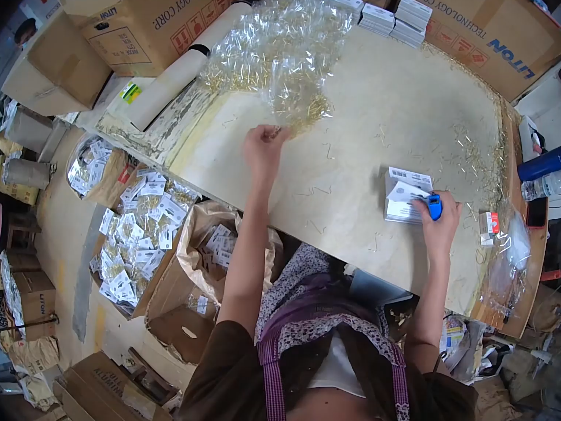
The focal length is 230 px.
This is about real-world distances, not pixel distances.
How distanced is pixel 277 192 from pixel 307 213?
0.233 feet

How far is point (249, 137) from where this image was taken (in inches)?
15.12

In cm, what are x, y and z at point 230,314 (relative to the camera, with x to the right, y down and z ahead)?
(-7.9, 16.1, 31.8)

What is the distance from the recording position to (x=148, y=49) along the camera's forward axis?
1.264ft

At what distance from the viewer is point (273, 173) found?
383 millimetres

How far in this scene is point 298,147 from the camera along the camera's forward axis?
0.450 meters

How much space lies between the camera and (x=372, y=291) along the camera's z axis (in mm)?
445

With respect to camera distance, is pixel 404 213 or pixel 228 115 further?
pixel 228 115

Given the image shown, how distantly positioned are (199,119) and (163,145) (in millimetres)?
106

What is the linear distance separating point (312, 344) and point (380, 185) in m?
0.326

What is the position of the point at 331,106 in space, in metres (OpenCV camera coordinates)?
(0.111, -0.234, 0.456)

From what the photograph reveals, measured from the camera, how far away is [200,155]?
0.460m

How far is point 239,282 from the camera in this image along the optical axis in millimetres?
342

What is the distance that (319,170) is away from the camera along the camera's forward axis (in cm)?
43.7

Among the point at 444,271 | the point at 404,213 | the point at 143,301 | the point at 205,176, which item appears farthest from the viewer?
the point at 143,301

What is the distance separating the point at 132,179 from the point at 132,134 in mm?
319

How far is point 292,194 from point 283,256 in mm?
295

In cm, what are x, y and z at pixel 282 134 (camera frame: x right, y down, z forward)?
(0.2, -14.1, 40.3)

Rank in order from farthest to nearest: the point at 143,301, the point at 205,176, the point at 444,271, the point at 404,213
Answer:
the point at 143,301 > the point at 205,176 > the point at 404,213 > the point at 444,271

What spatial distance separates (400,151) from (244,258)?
39.1cm

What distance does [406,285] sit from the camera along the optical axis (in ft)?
1.262

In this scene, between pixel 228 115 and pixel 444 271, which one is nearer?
pixel 444 271

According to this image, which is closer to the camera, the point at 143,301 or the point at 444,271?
the point at 444,271
